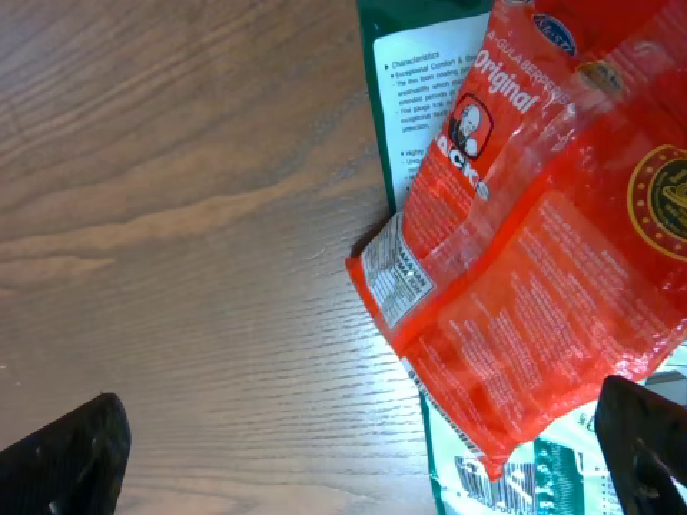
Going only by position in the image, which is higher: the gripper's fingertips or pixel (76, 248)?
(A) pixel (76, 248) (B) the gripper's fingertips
A
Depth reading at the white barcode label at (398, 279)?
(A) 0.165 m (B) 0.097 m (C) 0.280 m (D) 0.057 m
A
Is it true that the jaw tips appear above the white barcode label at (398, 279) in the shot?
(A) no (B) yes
A
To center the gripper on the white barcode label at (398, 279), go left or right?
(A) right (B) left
A
